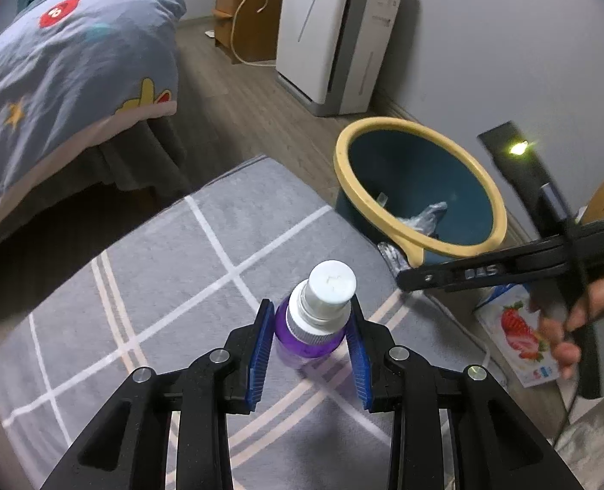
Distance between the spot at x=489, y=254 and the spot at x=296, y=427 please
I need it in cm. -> 18.4
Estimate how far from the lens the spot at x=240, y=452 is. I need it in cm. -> 15.6
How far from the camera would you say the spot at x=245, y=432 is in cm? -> 16.6
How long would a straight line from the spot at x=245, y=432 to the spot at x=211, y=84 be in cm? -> 117.4
